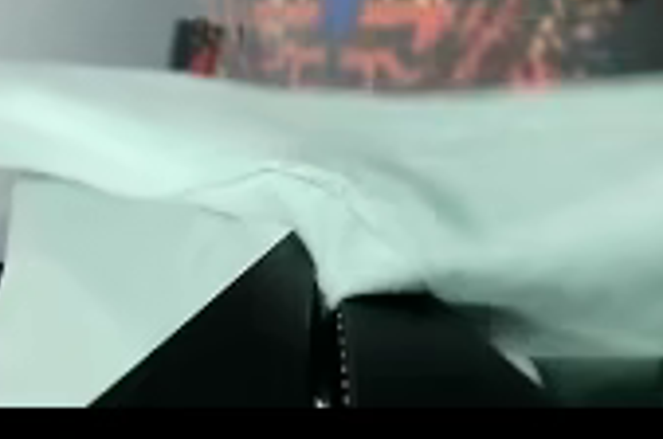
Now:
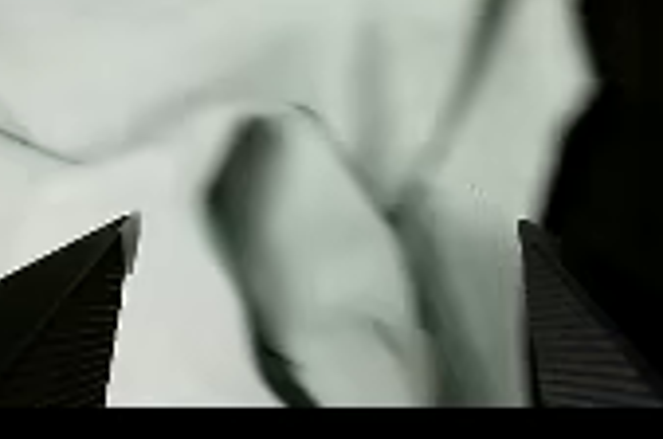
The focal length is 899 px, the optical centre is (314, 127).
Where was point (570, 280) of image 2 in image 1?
on the gripper
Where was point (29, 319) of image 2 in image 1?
on the gripper
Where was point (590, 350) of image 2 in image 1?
on the gripper
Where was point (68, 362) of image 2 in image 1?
on the gripper
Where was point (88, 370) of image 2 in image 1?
on the gripper
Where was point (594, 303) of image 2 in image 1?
on the gripper
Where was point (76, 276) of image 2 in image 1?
on the gripper
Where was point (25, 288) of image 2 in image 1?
on the gripper
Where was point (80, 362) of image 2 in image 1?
on the gripper
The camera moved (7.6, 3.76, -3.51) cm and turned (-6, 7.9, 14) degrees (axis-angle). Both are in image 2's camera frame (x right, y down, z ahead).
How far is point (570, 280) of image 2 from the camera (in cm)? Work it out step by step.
In image 1: it moves with the camera, so can't triangulate
Estimated depth ≈ 16.5 cm
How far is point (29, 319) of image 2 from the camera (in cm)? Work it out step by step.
In image 1: it moves with the camera, so can't triangulate
Estimated depth ≈ 14.5 cm
